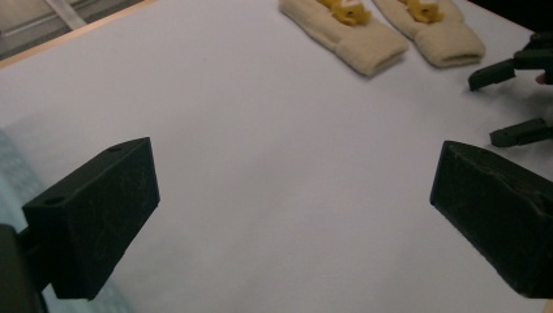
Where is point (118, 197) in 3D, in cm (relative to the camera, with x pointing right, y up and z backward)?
(-3.8, -1.0, -6.7)

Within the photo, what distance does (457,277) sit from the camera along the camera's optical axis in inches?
8.58

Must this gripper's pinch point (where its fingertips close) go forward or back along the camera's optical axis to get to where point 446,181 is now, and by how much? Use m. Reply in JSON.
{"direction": "back", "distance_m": 0.029}

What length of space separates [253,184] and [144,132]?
0.382 feet

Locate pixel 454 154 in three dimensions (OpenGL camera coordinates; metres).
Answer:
(0.047, 0.001, -0.075)

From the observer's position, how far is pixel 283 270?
213mm

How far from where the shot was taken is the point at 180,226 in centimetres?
22.5

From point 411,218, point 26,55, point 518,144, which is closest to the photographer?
point 411,218

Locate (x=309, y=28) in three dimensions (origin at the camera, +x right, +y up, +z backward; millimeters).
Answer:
(41, 159, -349)

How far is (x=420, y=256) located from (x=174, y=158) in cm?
22.3

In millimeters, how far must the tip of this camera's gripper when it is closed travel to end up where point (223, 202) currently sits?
144

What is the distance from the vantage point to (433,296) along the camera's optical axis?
0.210 metres

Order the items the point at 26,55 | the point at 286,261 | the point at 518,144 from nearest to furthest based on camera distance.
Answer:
1. the point at 286,261
2. the point at 518,144
3. the point at 26,55

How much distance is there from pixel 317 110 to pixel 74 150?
0.756 feet

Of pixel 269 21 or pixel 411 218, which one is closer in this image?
pixel 411 218

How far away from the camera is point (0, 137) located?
23.6cm

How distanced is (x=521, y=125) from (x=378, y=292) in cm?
20.2

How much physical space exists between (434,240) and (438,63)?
210mm

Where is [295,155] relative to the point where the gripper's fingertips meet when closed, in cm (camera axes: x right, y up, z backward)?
(1.3, -0.4, -15.5)

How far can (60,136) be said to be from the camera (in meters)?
0.258

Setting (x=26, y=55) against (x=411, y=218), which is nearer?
(x=411, y=218)

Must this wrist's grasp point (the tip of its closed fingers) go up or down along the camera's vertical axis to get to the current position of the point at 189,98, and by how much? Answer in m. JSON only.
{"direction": "up", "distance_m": 0.055}

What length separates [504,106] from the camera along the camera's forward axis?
311mm

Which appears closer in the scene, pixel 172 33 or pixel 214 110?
pixel 214 110

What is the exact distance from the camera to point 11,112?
0.267 m

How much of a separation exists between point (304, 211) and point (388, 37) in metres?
0.227

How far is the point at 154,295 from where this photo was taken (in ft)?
0.654
